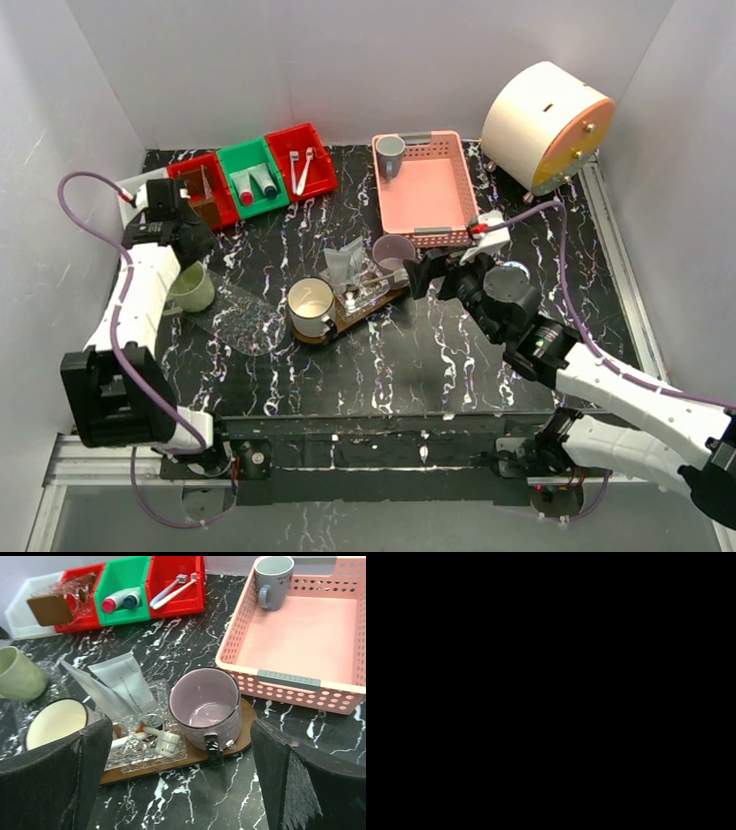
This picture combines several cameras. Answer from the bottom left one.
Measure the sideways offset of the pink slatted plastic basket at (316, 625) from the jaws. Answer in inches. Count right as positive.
9.7
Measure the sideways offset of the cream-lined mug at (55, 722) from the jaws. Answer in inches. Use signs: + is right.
-6.8
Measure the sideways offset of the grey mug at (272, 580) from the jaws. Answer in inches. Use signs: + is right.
6.1
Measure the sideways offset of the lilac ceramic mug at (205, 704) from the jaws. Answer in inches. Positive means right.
1.1
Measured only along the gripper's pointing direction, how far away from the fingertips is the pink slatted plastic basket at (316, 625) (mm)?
320
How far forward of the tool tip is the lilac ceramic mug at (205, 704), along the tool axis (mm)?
149
